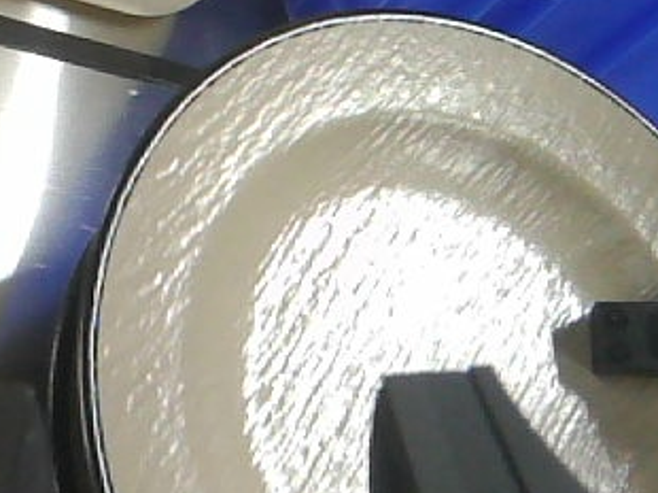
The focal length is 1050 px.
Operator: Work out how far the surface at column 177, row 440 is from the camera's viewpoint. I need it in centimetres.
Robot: 24.7 centimetres
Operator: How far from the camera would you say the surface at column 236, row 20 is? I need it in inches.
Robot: 17.1 inches
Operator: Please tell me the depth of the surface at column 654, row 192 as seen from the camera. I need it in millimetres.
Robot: 346 millimetres
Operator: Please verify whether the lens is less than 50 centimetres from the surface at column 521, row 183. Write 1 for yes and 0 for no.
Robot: 1
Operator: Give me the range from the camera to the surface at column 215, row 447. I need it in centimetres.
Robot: 25.5 centimetres
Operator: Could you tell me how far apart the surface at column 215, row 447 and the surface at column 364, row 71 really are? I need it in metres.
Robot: 0.124 metres
